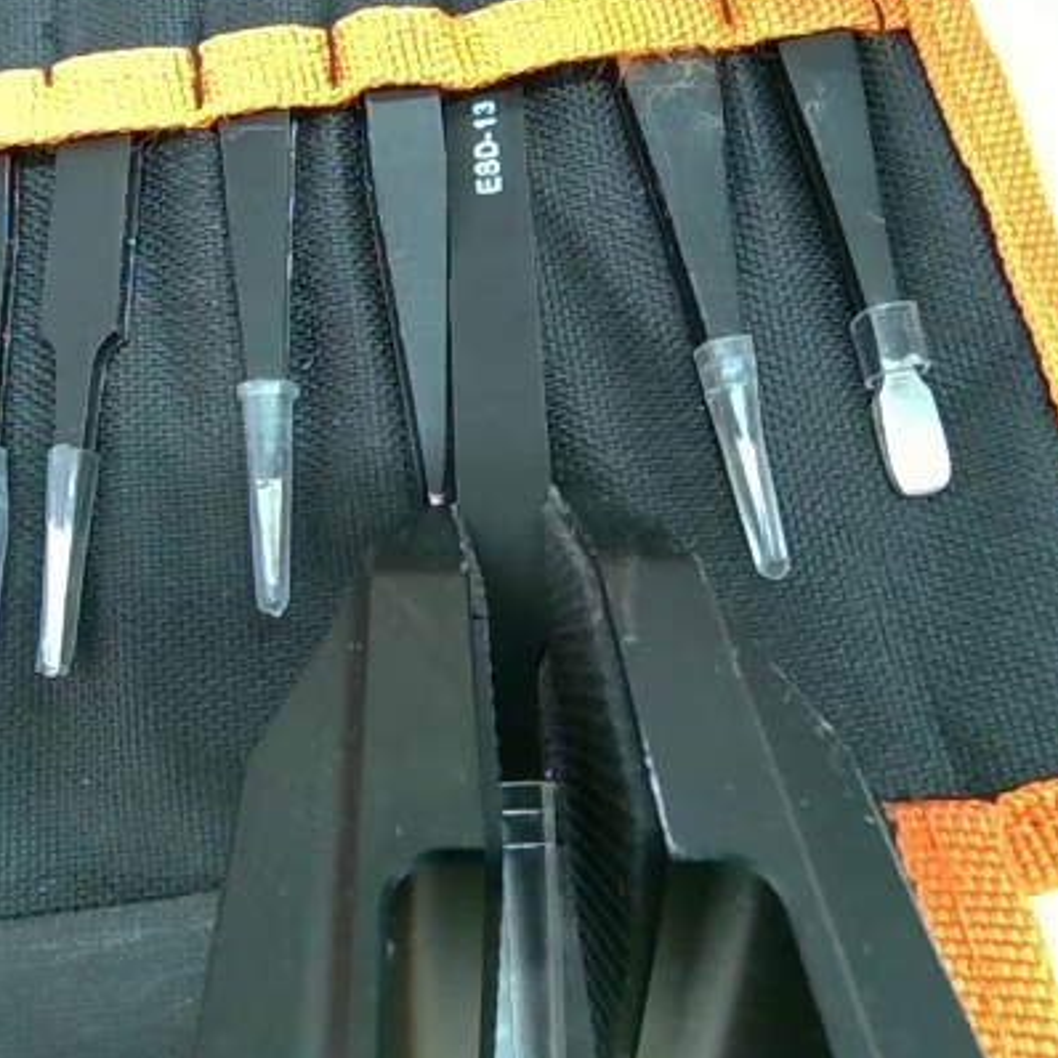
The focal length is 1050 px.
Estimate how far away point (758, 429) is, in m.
0.109
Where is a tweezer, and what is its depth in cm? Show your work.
Position in the image: (94, 190)
Endpoints: (55, 677), (100, 139)
Apparent size = √((100 − 55)² + (677 − 139)²) = 540 px
Real size ≈ 6.0 cm
Depth = focal length × real size ÷ apparent size = 1050 × 6.0 ÷ 540 = 11.7 cm
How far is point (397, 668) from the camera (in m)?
0.069
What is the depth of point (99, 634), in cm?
10.9
